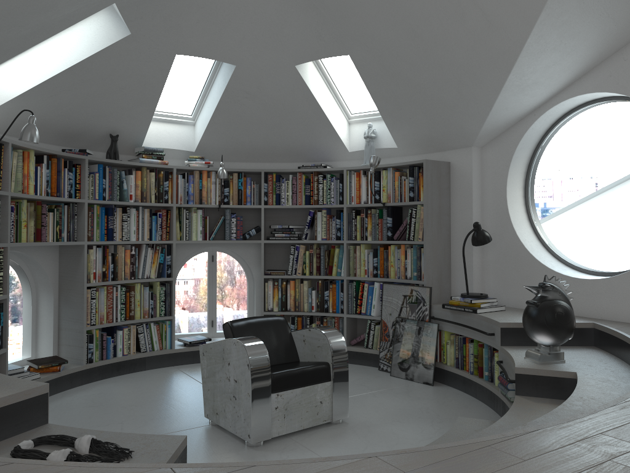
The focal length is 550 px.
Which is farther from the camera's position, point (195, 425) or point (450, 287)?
point (450, 287)

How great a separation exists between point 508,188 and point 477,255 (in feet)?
2.25

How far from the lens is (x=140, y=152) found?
548cm

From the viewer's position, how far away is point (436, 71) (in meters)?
4.44

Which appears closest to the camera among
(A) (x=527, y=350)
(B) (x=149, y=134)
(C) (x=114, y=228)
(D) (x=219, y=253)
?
(A) (x=527, y=350)

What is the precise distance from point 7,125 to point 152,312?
216 centimetres

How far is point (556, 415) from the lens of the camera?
2.49m

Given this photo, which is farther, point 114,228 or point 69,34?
point 114,228

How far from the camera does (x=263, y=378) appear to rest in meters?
3.48

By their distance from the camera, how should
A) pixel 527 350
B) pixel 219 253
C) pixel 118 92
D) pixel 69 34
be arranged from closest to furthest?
pixel 527 350
pixel 69 34
pixel 118 92
pixel 219 253

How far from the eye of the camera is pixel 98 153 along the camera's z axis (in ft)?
17.8

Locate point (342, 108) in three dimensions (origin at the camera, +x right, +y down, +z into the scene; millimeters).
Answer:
(300, -1193, 5845)

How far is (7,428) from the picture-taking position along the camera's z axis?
86.7 inches

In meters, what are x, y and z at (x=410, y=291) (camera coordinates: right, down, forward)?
(0.91, 0.68, 5.21)

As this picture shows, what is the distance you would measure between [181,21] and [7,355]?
2.91 metres

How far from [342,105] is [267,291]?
2149 millimetres

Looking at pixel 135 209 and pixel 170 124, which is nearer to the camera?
pixel 135 209

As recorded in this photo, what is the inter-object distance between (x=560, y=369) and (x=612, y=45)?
242 centimetres

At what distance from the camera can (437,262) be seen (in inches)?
205

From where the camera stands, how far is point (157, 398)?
4.47m

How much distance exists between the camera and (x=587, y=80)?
4.32 meters

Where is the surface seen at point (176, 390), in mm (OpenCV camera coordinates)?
(-1195, 1469, 4699)

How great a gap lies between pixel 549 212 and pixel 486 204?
30.7m
